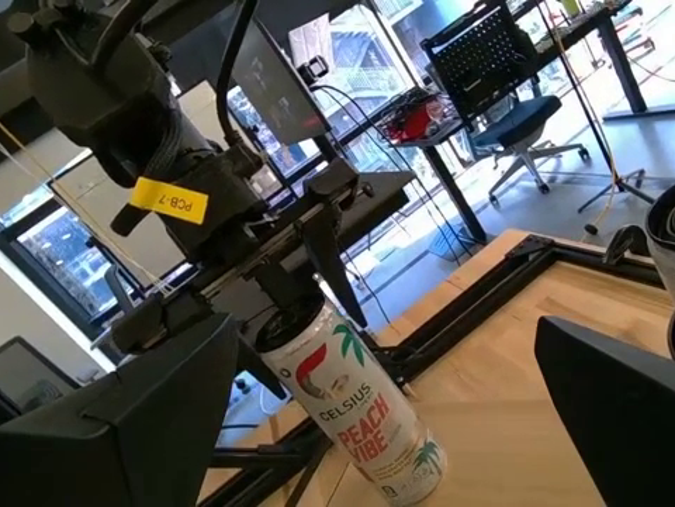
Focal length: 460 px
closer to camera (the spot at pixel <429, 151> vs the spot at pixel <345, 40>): spot at pixel <429, 151>
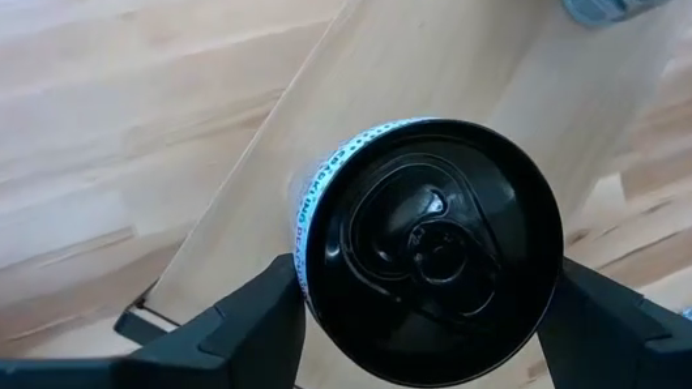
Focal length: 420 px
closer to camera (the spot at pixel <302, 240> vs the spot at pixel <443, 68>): spot at pixel <302, 240>
